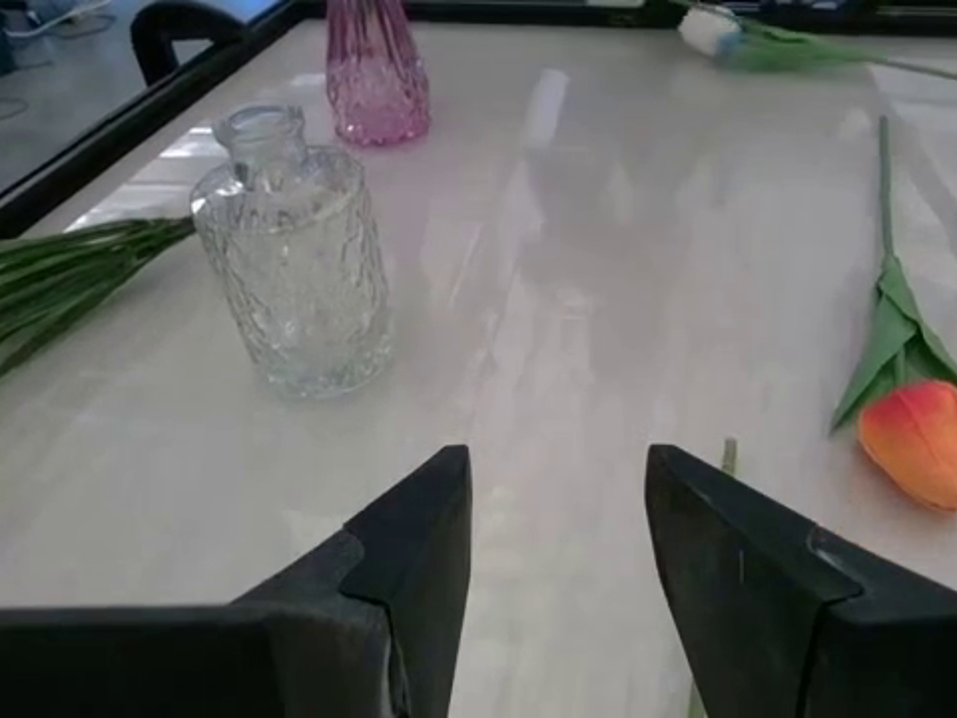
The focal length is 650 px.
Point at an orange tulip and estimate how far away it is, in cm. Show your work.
Location: (920, 441)
Opposite edges: (906, 385), (934, 508)
Span in the image = √((934 - 906)² + (508 - 385)²) = 126 px
Physical span ≈ 4.1 cm
Depth = focal length · physical span / span in the image = 650 · 4.1 / 126 = 21.2 cm
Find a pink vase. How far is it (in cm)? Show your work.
Location: (379, 88)
Opposite edges: (327, 72), (423, 72)
Span in the image = 423 - 327 = 96 px
Physical span ≈ 6.2 cm
Depth = focal length · physical span / span in the image = 650 · 6.2 / 96 = 42.0 cm
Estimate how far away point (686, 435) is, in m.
0.249
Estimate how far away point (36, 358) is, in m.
0.294
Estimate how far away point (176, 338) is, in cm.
30.1
